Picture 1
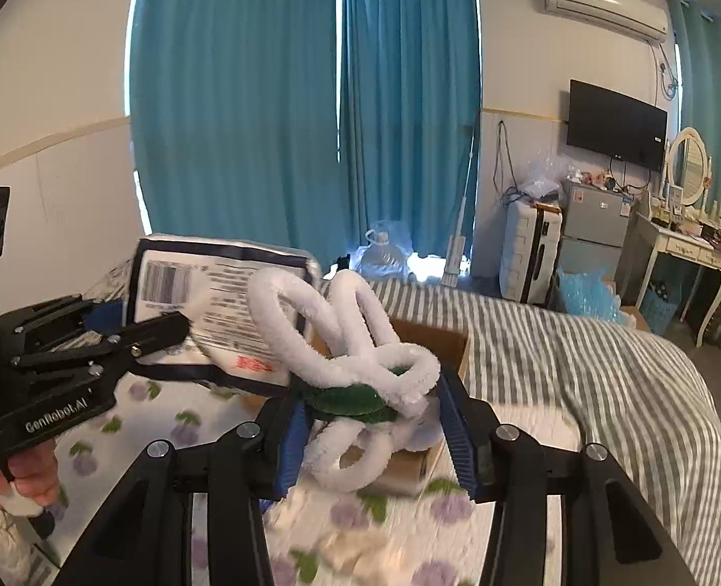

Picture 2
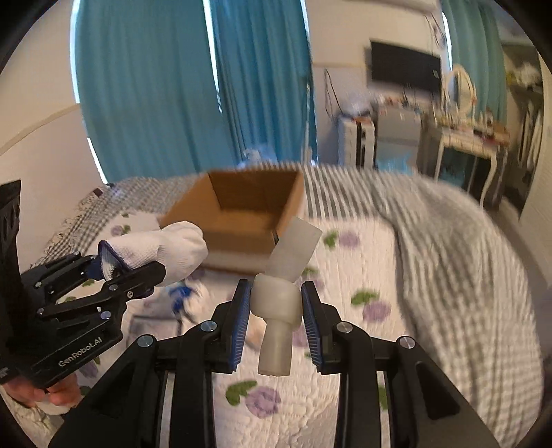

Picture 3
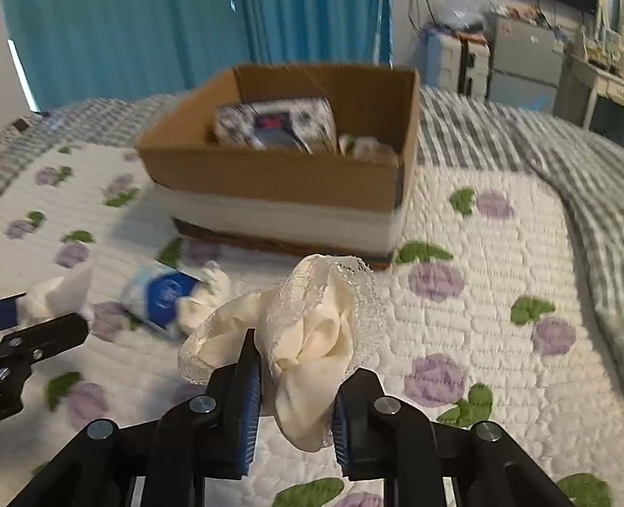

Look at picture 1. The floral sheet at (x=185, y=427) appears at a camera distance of 39.2 cm.
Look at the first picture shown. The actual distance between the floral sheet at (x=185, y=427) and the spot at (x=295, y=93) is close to 162.8 cm.
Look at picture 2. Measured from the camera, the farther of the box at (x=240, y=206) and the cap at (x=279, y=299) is the box.
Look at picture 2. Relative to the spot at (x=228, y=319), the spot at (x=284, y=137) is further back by 196.9 cm.
